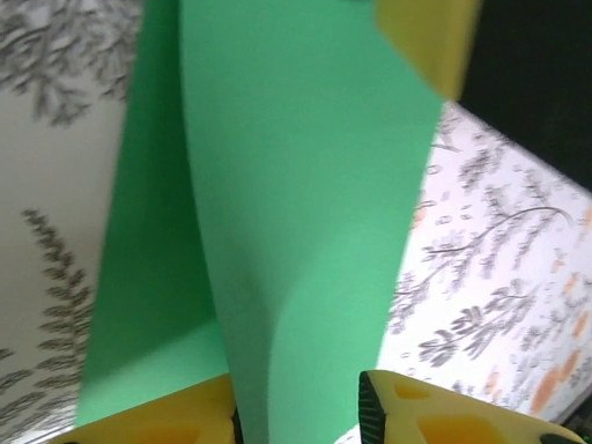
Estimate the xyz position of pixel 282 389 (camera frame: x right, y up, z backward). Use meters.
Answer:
(-0.004, -0.049, -0.132)

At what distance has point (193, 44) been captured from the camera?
88 mm

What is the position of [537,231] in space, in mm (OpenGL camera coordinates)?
(120, -5, -222)

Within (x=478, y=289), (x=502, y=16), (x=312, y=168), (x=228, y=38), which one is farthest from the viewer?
(x=478, y=289)

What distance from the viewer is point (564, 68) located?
66 millimetres

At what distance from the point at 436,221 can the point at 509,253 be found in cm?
7.1

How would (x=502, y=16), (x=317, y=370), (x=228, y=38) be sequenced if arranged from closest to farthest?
(x=502, y=16)
(x=228, y=38)
(x=317, y=370)

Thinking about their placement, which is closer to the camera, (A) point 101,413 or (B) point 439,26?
(B) point 439,26

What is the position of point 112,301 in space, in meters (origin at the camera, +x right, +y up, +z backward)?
(-0.038, -0.016, -0.093)

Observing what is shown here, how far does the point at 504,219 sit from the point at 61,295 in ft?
0.57

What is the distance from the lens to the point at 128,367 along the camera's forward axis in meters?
0.10

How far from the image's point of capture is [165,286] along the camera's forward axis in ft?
0.33

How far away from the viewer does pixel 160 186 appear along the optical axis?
9.2 cm

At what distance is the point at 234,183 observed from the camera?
103 mm

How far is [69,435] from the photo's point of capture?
66 millimetres

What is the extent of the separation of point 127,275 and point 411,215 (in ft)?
0.31

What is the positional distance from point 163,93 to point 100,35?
15 mm

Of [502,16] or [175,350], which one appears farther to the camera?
[175,350]

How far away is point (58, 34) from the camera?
2.89 inches

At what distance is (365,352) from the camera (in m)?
0.16

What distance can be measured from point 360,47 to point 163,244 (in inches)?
2.71

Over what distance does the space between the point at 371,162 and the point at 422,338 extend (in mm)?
87

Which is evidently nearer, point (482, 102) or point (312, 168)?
point (482, 102)
